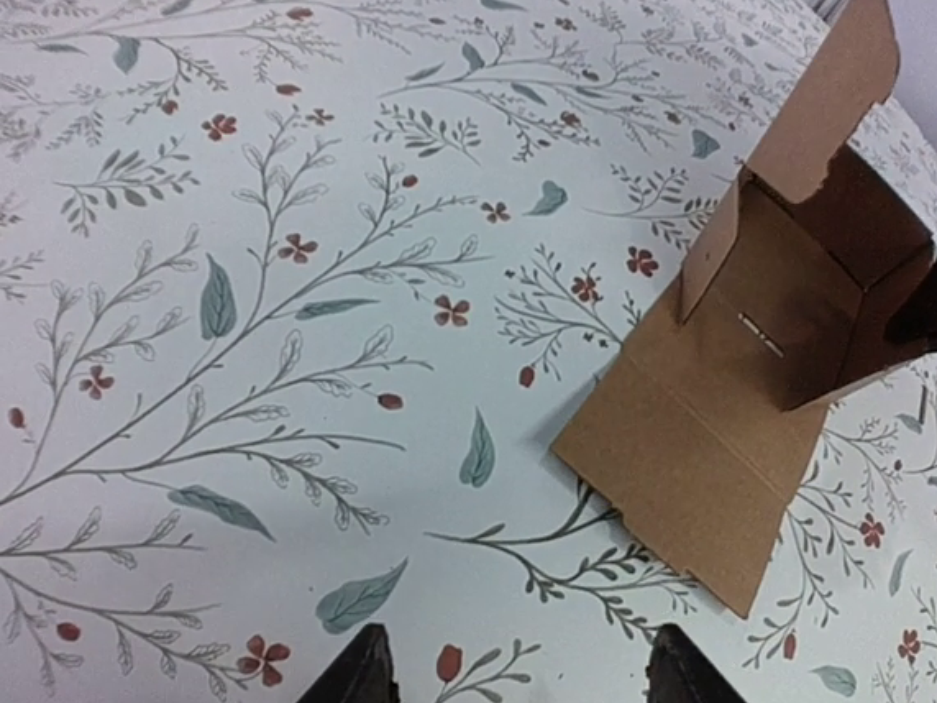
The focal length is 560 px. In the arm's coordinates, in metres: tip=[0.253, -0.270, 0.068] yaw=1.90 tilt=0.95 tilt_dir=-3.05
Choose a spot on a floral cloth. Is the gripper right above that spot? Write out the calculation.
Floral cloth: at (337, 234)
Going straight down, the gripper lands at: (448, 645)
Gap right in the picture ≈ -0.051 m
Gap up in the picture ≈ 0.140 m
Picture right, in the arm's axes = (cos(yaw), sin(yaw)) = (cos(1.90), sin(1.90)) = (-0.323, 0.946)
Picture up, in the arm's axes = (-sin(yaw), cos(yaw)) = (-0.946, -0.323)
Move = gap right * picture right + gap up * picture up = -0.051 * (-0.323, 0.946) + 0.140 * (-0.946, -0.323) = (-0.116, -0.093) m
Target = tip + move = (0.253, -0.270) + (-0.116, -0.093) = (0.137, -0.363) m
Distance to move = sqrt((-0.116)^2 + (-0.093)^2) = 0.149 m
Lined up (within 0.02 m)? 0.149 >= 0.02, so no
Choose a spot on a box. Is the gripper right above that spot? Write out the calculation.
Box: at (694, 436)
Going straight down, the gripper lands at: (448, 645)
Gap right in the picture ≈ 0.093 m
Gap up in the picture ≈ 0.076 m
Picture right, in the arm's axes = (cos(yaw), sin(yaw)) = (cos(1.90), sin(1.90)) = (-0.323, 0.946)
Picture up, in the arm's axes = (-sin(yaw), cos(yaw)) = (-0.946, -0.323)
Move = gap right * picture right + gap up * picture up = 0.093 * (-0.323, 0.946) + 0.076 * (-0.946, -0.323) = (-0.102, 0.063) m
Target = tip + move = (0.253, -0.270) + (-0.102, 0.063) = (0.151, -0.207) m
Distance to move = sqrt((-0.102)^2 + 0.063^2) = 0.120 m
Lined up (within 0.02 m)? 0.120 >= 0.02, so no
